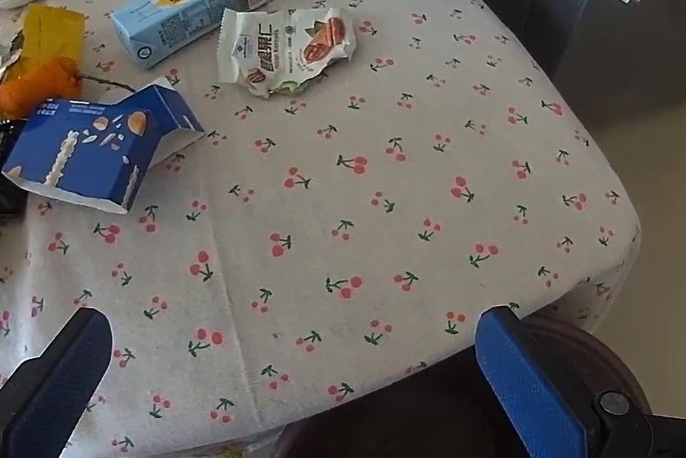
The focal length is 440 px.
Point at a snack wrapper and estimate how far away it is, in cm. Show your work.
Position in the image: (285, 48)
Endpoints: (216, 54), (354, 51)
Size in pixels = sqrt((354 - 216)**2 + (54 - 51)**2) = 138 px
Physical size ~ 9.6 cm
Distance = focal length * physical size / size in pixels = 440 * 9.6 / 138 = 30.6 cm
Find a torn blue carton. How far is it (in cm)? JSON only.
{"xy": [100, 148], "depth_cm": 22.4}
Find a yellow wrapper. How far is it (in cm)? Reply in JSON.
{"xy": [50, 33], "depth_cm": 28.9}
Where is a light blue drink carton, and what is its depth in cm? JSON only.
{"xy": [185, 8], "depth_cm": 29.5}
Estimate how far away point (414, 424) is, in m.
0.427
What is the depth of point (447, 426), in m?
0.423
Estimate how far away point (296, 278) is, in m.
0.225
